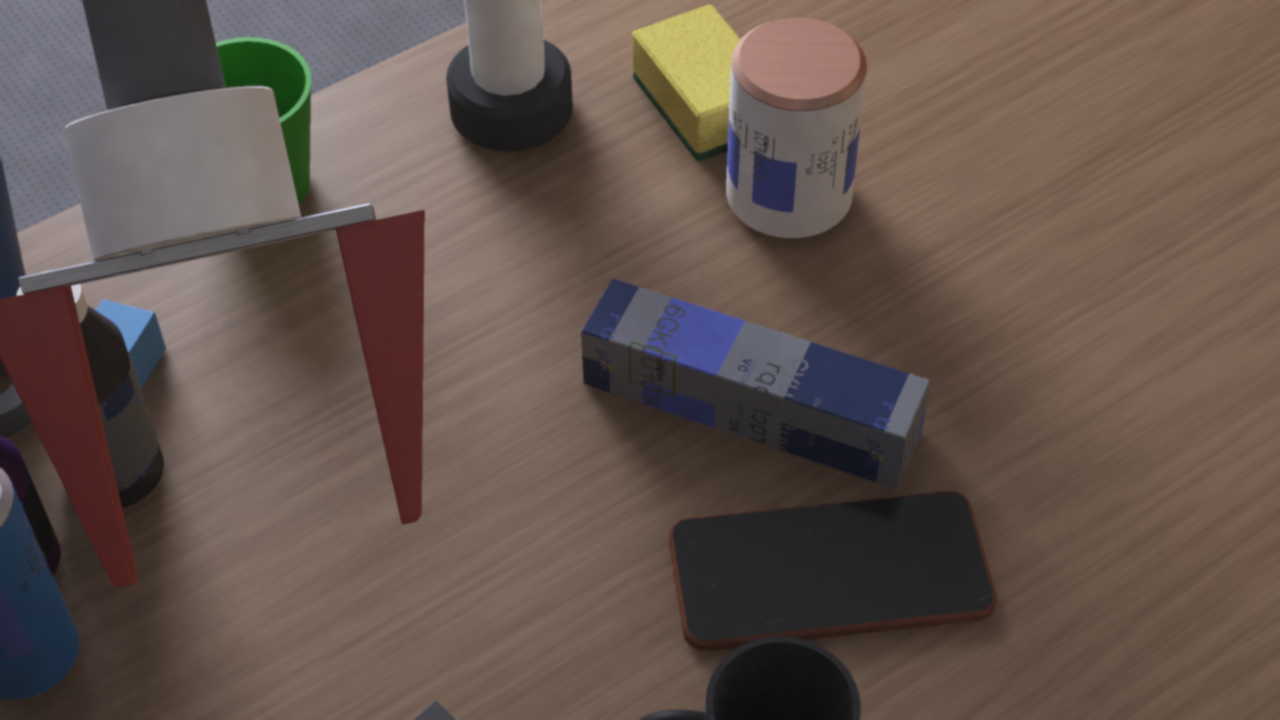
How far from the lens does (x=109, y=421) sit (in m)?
0.95

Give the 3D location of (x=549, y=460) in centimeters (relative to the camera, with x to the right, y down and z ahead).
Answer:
(-4.8, 5.3, 102.2)

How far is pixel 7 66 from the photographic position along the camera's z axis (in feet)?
8.05

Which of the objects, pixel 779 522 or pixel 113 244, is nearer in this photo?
pixel 113 244

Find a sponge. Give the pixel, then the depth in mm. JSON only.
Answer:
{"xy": [689, 76], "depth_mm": 1150}

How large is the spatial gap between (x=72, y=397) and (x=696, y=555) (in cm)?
38.5

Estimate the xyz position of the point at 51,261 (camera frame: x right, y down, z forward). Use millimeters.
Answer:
(-339, -57, 1113)

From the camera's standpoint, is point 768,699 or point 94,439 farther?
point 768,699

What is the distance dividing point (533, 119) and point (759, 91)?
0.17 m

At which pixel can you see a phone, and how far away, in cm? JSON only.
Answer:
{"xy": [830, 569], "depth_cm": 96.8}

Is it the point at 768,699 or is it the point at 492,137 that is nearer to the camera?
the point at 768,699

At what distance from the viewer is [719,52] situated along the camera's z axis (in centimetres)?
116.4

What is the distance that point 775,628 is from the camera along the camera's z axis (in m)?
0.95

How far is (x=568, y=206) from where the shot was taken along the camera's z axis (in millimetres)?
1138

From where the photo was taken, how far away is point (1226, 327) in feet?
3.53

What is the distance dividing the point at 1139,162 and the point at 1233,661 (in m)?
0.34

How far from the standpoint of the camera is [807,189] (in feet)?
3.56

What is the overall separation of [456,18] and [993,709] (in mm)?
1741

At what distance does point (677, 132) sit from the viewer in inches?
46.07
